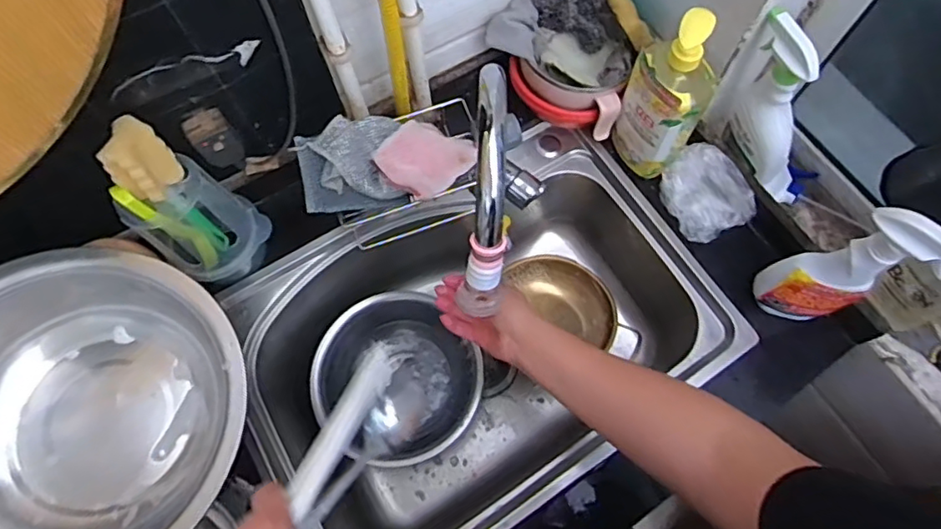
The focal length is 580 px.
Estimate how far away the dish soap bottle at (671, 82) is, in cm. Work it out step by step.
Edge pixels: (708, 9), (629, 168)
Actual size ~ 21.9 cm
Size in pixels = sqrt((708 - 629)**2 + (168 - 9)**2) = 178 px
Distance from the camera = focal length * actual size / size in pixels = 580 * 21.9 / 178 = 71.4 cm
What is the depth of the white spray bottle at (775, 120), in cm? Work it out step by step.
Edge pixels: (790, 14), (758, 183)
Actual size ~ 21.4 cm
Size in pixels = sqrt((790 - 758)**2 + (183 - 14)**2) = 172 px
Distance from the camera = focal length * actual size / size in pixels = 580 * 21.4 / 172 = 72.2 cm
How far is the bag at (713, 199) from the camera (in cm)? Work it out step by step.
Edge pixels: (684, 146), (735, 227)
Actual size ~ 12.9 cm
Size in pixels = sqrt((735 - 684)**2 + (227 - 146)**2) = 96 px
Distance from the camera = focal length * actual size / size in pixels = 580 * 12.9 / 96 = 77.9 cm
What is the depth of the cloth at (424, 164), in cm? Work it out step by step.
Edge pixels: (408, 192), (469, 139)
Actual size ~ 8.9 cm
Size in pixels = sqrt((469 - 408)**2 + (192 - 139)**2) = 81 px
Distance from the camera = focal length * actual size / size in pixels = 580 * 8.9 / 81 = 63.7 cm
